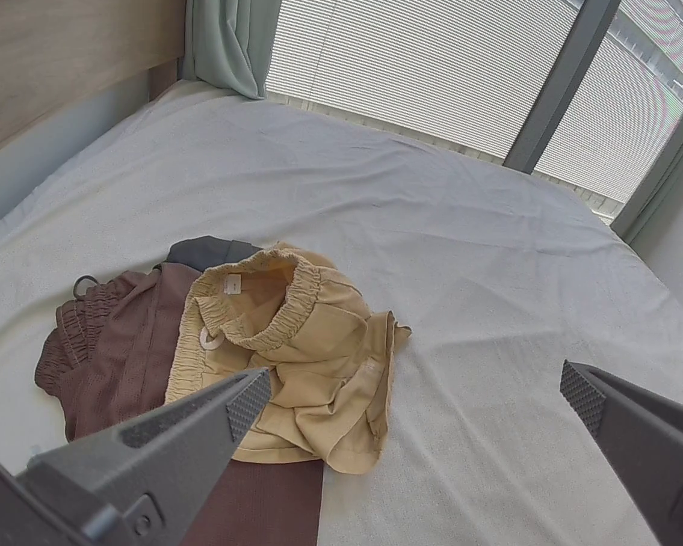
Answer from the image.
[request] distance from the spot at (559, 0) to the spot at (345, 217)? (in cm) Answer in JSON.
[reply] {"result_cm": 144}
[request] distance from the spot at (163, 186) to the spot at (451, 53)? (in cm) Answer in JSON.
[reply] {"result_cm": 119}
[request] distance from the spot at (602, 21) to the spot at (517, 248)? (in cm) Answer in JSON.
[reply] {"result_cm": 122}
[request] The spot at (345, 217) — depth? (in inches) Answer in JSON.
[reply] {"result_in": 26}
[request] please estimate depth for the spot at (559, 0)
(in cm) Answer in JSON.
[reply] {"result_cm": 83}
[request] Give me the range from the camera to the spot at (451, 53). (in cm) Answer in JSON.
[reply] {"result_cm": 104}
